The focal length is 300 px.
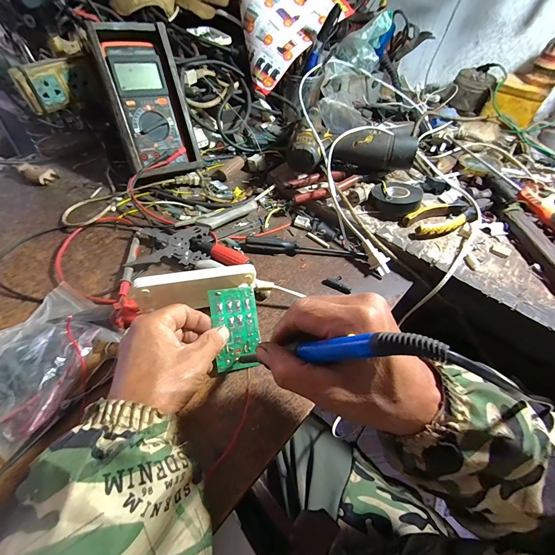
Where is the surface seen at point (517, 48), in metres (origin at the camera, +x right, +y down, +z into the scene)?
(0.573, -0.546, 0.707)

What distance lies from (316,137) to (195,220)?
23.1 cm

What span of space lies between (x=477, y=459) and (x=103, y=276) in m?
0.41

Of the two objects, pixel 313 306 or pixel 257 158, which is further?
pixel 257 158

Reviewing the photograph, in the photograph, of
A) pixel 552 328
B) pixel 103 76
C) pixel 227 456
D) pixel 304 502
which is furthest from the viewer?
pixel 304 502

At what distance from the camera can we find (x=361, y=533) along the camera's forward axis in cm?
43.6

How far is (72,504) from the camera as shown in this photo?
0.540ft

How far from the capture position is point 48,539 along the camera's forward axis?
0.16m

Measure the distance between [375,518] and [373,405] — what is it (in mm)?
404

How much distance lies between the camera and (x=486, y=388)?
215 millimetres

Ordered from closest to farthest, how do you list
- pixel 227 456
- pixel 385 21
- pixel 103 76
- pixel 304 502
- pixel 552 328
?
pixel 227 456 → pixel 552 328 → pixel 103 76 → pixel 304 502 → pixel 385 21

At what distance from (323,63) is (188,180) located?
363mm

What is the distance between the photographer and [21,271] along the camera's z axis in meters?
0.36

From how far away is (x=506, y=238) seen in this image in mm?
444

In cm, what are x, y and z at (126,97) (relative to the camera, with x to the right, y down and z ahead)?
(-22.4, -26.6, 43.9)

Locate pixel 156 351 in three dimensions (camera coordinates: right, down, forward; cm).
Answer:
(-9.9, 6.0, 24.1)

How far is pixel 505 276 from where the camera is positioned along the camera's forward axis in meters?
0.39

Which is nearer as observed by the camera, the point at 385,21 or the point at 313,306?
the point at 313,306

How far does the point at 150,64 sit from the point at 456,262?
1.735ft

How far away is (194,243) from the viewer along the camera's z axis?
0.40 metres

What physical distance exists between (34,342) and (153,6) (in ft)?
2.06

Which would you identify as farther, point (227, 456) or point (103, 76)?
point (103, 76)

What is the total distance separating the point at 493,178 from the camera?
1.625 ft
